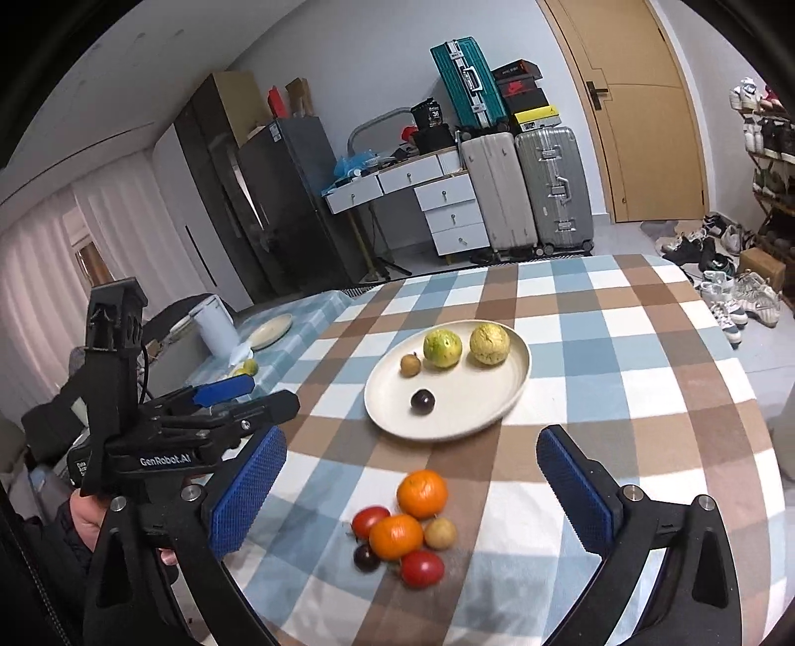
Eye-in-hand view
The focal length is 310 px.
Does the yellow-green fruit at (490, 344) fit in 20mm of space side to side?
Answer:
No
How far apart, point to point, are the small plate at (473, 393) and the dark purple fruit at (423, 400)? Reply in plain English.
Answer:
About 58mm, straight-line.
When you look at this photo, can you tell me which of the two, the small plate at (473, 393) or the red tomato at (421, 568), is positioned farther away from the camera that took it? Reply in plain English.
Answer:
The small plate sits farther back.
